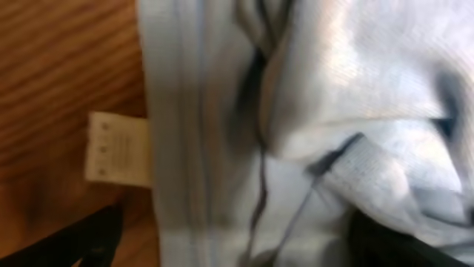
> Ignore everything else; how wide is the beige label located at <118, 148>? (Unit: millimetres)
The real-world width of the beige label located at <118, 148> is close to 24 mm.
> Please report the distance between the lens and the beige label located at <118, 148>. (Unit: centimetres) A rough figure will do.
The z-distance from the camera to the beige label located at <118, 148> is 9 cm.
